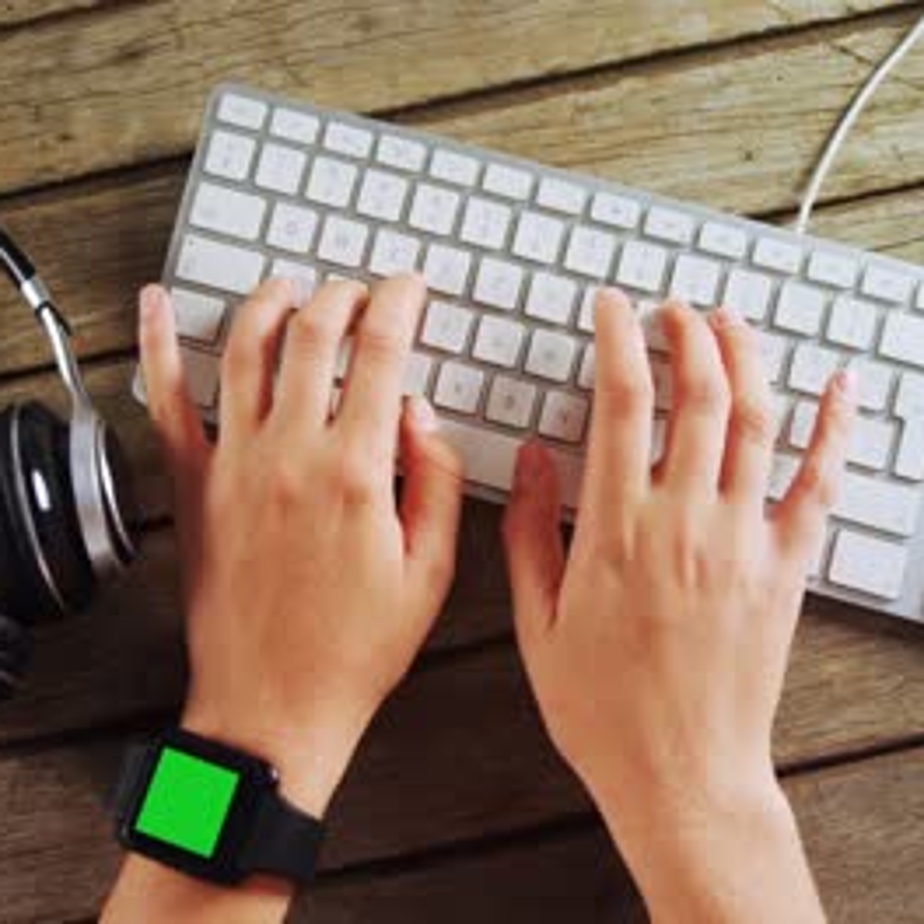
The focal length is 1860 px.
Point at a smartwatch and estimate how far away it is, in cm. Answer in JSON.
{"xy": [211, 813], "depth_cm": 60.8}
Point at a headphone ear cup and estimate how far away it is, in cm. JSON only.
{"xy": [29, 512], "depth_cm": 60.2}
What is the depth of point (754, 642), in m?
0.63
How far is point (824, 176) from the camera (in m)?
0.70
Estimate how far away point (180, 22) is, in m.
0.71
